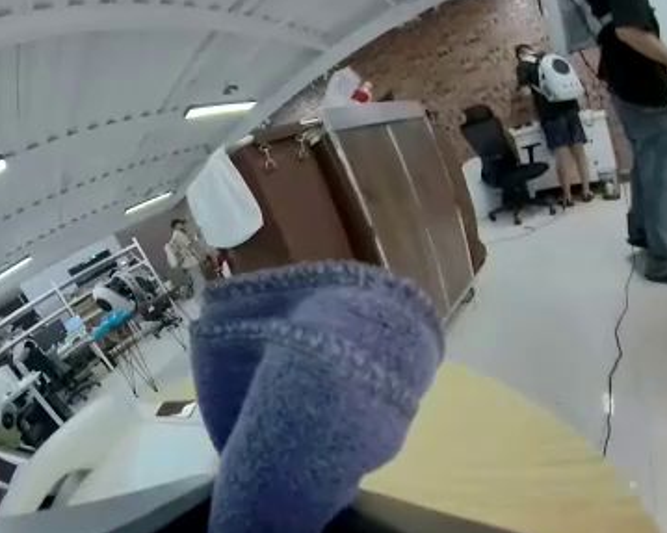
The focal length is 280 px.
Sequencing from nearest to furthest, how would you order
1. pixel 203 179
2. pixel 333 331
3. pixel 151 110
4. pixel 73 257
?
1. pixel 333 331
2. pixel 203 179
3. pixel 151 110
4. pixel 73 257

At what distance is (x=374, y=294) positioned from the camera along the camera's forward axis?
0.236 feet

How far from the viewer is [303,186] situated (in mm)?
781

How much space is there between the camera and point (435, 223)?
1.208m

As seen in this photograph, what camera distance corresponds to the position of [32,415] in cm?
136.0

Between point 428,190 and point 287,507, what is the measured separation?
4.186 ft

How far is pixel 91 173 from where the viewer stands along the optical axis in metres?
3.135

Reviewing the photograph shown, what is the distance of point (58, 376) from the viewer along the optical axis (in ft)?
7.350

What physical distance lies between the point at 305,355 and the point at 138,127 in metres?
4.299

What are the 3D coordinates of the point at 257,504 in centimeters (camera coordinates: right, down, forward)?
(-1.6, 5.7, 5.0)

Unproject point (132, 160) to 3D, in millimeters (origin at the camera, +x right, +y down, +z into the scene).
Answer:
(-2973, -1838, 3671)

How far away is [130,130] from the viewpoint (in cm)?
299.9

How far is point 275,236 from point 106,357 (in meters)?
4.486

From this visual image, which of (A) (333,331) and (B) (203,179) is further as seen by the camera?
(B) (203,179)

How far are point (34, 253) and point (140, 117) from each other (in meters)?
2.924

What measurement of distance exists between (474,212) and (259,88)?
12.355ft

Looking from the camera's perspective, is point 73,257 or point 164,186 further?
point 164,186

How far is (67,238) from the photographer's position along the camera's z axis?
136.79 inches

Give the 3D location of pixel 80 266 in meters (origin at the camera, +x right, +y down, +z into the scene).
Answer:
(-4.219, -0.243, 3.595)

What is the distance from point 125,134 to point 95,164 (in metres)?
0.641

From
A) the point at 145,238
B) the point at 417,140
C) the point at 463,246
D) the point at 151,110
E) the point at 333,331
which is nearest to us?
the point at 333,331

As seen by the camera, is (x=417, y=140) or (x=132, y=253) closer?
(x=417, y=140)

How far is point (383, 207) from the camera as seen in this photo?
964 millimetres
